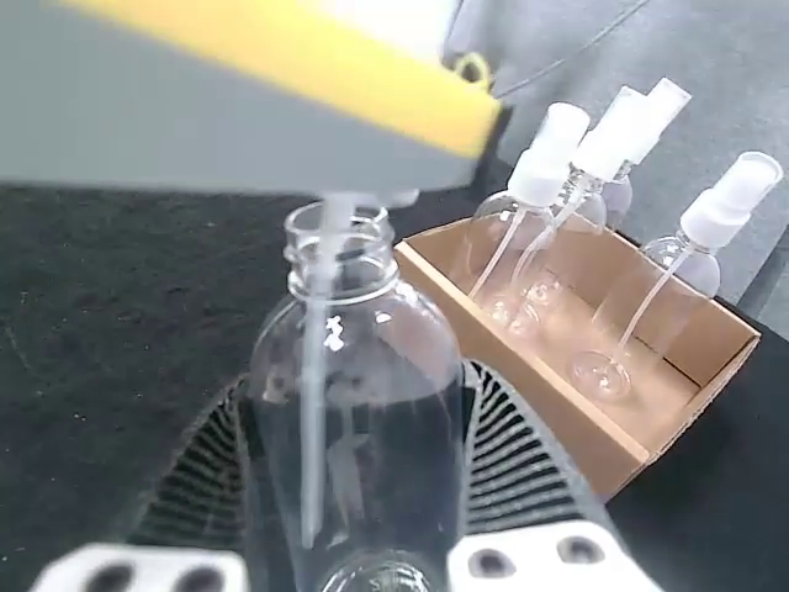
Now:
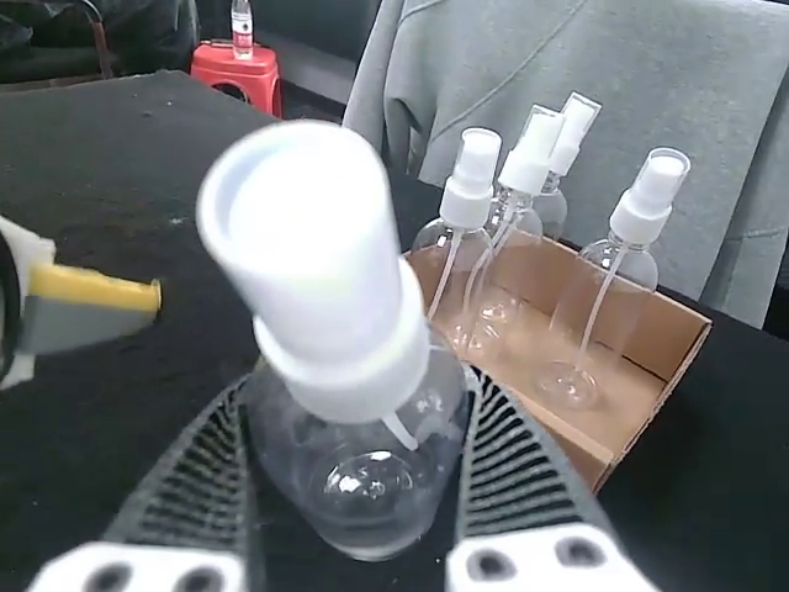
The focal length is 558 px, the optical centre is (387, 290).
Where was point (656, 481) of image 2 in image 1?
[677, 485]
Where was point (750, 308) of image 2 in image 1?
[787, 323]
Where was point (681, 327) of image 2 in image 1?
[728, 337]
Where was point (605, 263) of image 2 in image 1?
[666, 261]
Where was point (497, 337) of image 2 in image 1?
[536, 318]
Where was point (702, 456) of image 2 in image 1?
[726, 468]
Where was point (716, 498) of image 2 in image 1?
[735, 511]
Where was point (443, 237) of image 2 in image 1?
[507, 211]
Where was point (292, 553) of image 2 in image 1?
hidden
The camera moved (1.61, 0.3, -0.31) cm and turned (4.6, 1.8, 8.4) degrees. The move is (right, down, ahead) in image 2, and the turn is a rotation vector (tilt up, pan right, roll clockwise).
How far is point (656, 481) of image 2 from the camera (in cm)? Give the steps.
Same point in image 1: (677, 485)
Lens distortion: small
With the camera's turn undone = (677, 485) rotated by (-4.6, -1.8, -8.4) degrees = (692, 488)
Parallax in x = 692 - 656 = 36 px
Pixels from centre = 692 - 387 = 305 px
Depth = (focal length * move right - pixels from centre * move ahead) / parallax = (558 * 1.61 - 305 * (-0.31)) / 36 = (898.38 - (-94.55)) / 36 = 992.93 / 36 = 27.6 cm
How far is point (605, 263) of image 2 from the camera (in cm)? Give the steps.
Same point in image 1: (666, 261)
Lens distortion: small
With the camera's turn undone = (666, 261) rotated by (-4.6, -1.8, -8.4) degrees = (640, 267)
Parallax in x = 640 - 605 = 35 px
Pixels from centre = 640 - 387 = 253 px
Depth = (focal length * move right - pixels from centre * move ahead) / parallax = (558 * 1.61 - 253 * (-0.31)) / 35 = (898.38 - (-78.43)) / 35 = 976.81 / 35 = 27.9 cm
